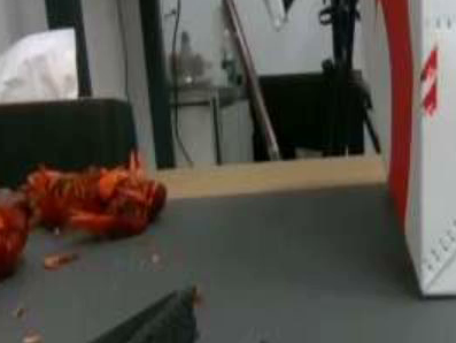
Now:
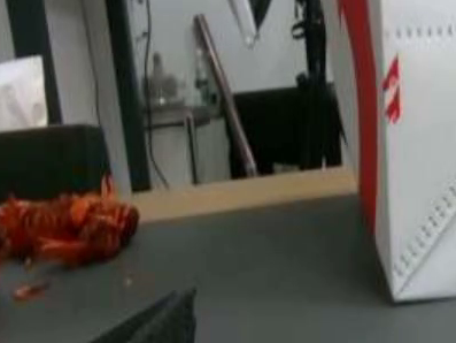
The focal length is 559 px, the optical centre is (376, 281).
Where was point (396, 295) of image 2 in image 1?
[425, 289]
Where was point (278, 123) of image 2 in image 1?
[302, 108]
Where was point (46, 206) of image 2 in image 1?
[76, 178]
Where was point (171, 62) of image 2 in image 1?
[199, 42]
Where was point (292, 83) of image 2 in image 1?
[317, 69]
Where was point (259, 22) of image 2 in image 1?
[287, 5]
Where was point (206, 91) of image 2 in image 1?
[232, 72]
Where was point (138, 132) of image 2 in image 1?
[164, 110]
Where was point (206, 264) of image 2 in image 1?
[232, 245]
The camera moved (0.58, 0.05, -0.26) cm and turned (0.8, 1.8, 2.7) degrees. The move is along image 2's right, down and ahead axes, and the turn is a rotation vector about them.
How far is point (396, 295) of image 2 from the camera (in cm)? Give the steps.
Same point in image 1: (425, 289)
Lens distortion: small
With the camera's turn undone = (425, 289) rotated by (-0.8, -1.8, -2.7) degrees = (408, 295)
Shift in x = 408 - 396 = 12 px
Pixels from centre = 408 - 376 = 32 px
Depth = (focal length · move right - pixels from centre · move ahead) / shift = (559 · 0.58 - 32 · (-0.26)) / 12 = (324.22 - (-8.32)) / 12 = 332.54 / 12 = 27.7 cm
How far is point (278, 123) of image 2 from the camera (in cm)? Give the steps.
Same point in image 1: (302, 108)
Lens distortion: small, but non-square pixels can throw off triangulation
Depth by eye ≈ 275.2 cm
